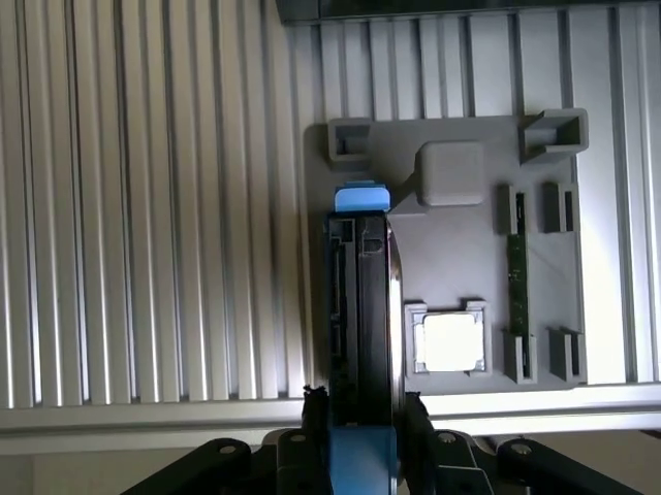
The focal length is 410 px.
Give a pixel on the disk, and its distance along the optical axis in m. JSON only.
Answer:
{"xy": [360, 310], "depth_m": 0.123}

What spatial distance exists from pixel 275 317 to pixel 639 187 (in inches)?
11.95

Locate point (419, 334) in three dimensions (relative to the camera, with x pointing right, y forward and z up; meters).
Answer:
(0.067, 0.300, -0.061)

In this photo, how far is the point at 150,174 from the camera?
1.063ft

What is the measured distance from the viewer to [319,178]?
1.040 ft

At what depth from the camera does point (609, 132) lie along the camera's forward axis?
31.4 cm

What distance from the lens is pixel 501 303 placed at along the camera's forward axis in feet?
1.014

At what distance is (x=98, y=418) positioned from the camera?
32.4 cm

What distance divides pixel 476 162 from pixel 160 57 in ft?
0.903

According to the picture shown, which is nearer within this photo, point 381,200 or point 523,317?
point 381,200

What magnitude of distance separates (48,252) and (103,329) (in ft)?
0.254

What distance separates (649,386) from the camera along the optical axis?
12.31 inches

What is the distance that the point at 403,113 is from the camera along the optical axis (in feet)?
1.048

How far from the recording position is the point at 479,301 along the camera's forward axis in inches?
11.91

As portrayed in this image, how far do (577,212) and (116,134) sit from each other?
35.8 centimetres

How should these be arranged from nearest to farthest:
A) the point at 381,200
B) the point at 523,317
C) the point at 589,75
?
the point at 381,200
the point at 523,317
the point at 589,75

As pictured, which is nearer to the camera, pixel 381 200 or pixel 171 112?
pixel 381 200

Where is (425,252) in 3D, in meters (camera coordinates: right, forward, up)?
(0.073, 0.311, 0.000)
